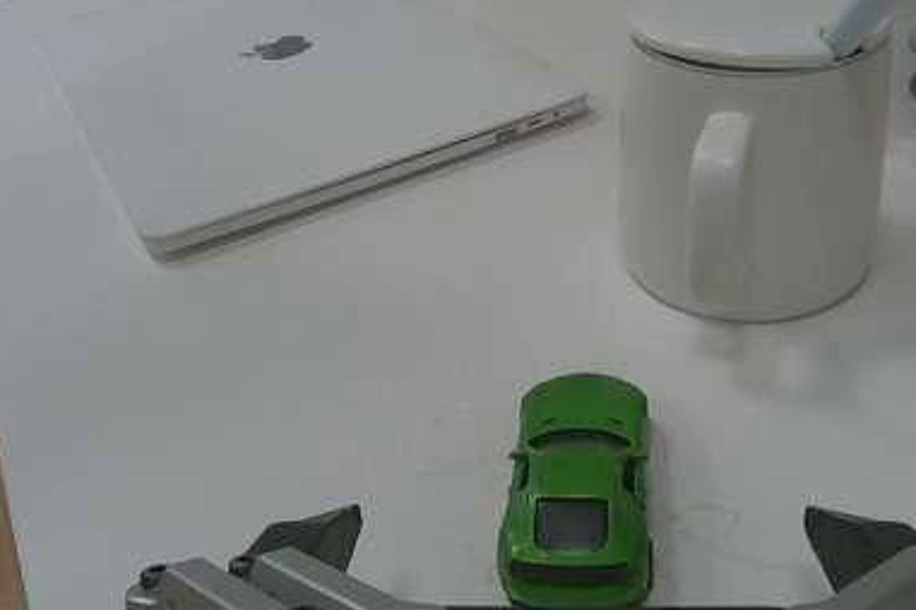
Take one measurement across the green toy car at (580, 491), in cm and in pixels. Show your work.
Actual size ≈ 3.4 cm
Edge pixels: (510, 491), (645, 491)
Size in pixels = 645 − 510 = 135 px
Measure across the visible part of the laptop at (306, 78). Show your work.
Actual size ≈ 20.1 cm
Edge pixels: (90, 148), (475, 25)
Size in pixels = √((475 − 90)² + (148 − 25)²) = 404 px
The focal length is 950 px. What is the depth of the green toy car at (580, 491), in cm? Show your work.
Depth = focal length × actual size ÷ size in pixels = 950 × 3.4 ÷ 135 = 23.9 cm
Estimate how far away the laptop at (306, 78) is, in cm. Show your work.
Depth = focal length × actual size ÷ size in pixels = 950 × 20.1 ÷ 404 = 47.3 cm
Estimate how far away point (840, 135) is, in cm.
27.6
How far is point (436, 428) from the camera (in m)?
0.282
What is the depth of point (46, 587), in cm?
24.5
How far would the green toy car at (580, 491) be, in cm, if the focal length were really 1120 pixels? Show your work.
Depth = focal length × actual size ÷ size in pixels = 1120 × 3.4 ÷ 135 = 28.2 cm
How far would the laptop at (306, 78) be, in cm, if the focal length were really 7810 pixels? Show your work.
Depth = focal length × actual size ÷ size in pixels = 7810 × 20.1 ÷ 404 = 388.6 cm
